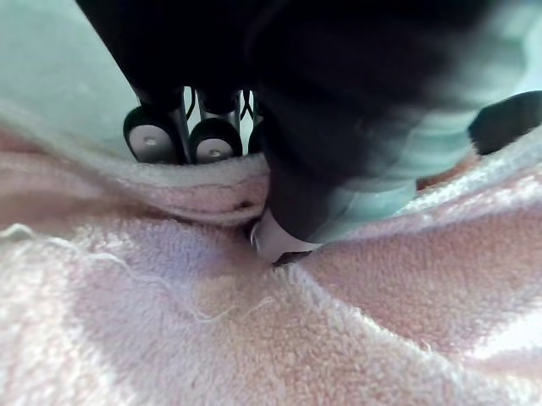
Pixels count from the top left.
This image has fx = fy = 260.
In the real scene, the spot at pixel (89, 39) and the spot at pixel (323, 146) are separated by 23.2 centimeters, point to point.
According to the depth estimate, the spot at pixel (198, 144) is 9.6 centimeters from the camera.
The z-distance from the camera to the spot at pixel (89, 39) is 19.1 centimeters.
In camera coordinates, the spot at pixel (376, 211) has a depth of 7.8 centimeters.
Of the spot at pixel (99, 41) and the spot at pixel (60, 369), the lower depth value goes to the spot at pixel (60, 369).
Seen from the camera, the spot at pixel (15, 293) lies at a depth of 10.6 centimeters.
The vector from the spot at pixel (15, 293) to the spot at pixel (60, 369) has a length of 3.7 centimeters.
